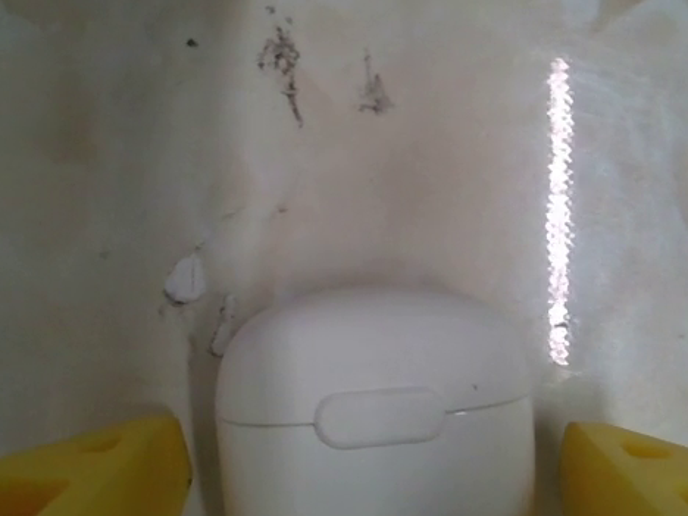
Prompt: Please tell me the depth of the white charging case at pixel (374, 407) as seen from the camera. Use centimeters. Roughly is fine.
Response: 7 cm

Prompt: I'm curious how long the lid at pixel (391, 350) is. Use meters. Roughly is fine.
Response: 0.04 m

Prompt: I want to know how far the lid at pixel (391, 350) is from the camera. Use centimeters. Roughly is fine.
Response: 8 cm

